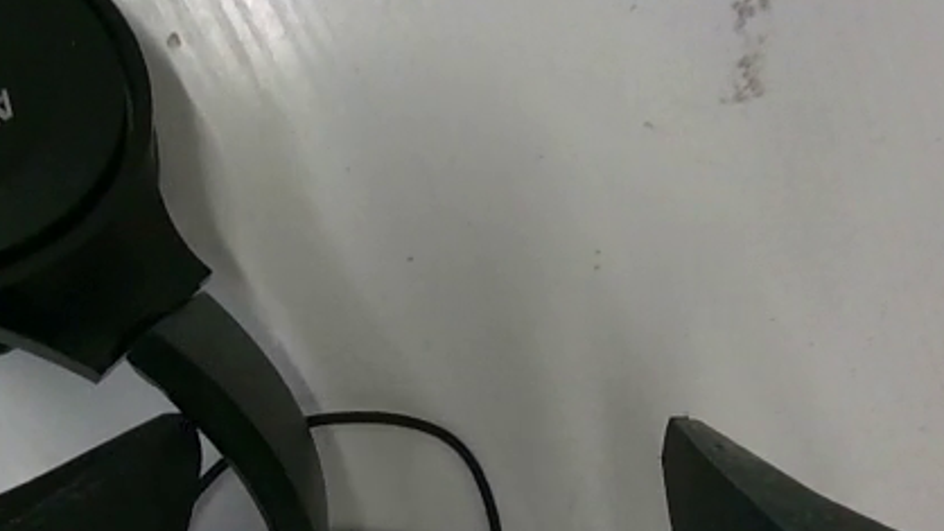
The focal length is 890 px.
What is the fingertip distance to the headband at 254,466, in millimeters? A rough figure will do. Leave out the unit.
28
